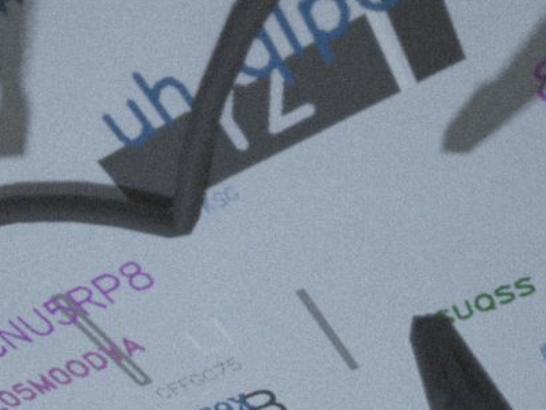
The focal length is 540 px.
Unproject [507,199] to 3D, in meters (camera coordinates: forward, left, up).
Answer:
(0.129, -0.056, 0.001)

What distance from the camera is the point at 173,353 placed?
157 millimetres

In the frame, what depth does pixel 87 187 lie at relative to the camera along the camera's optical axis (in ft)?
0.416

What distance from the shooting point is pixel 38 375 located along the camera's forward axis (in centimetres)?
16.1

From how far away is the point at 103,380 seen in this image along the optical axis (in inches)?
6.41

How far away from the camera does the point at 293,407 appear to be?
170mm

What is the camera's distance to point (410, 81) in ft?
0.372

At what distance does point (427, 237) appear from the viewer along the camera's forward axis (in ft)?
0.443

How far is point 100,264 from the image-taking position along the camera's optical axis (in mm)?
139

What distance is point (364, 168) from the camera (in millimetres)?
124
